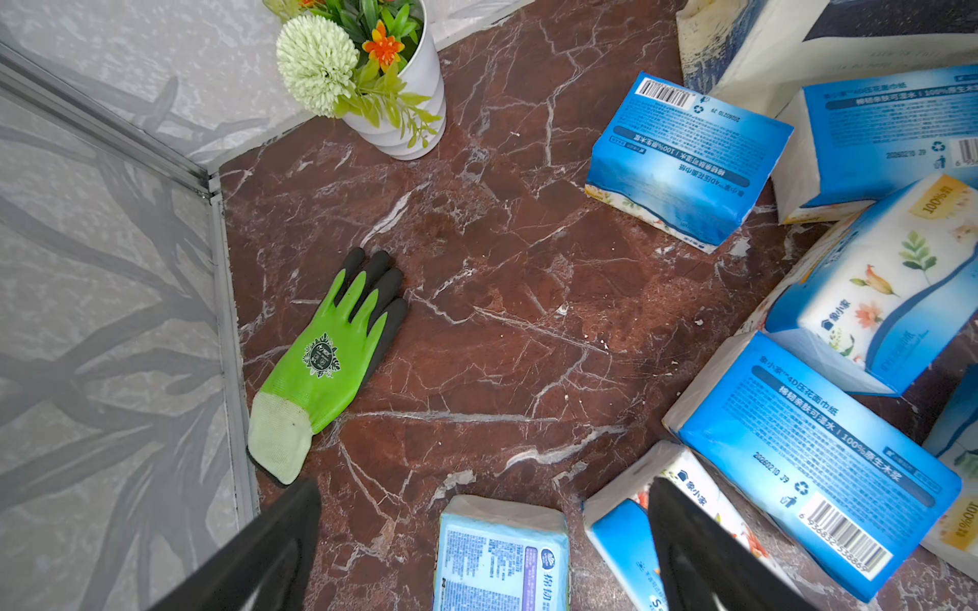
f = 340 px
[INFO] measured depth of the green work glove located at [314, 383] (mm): 365
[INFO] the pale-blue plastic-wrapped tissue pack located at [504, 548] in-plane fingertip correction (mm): right 13 and down 179
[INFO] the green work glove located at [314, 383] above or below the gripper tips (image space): above
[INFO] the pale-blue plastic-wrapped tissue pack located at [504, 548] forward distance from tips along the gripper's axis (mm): 88
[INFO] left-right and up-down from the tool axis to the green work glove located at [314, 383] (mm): left 184 and down 148
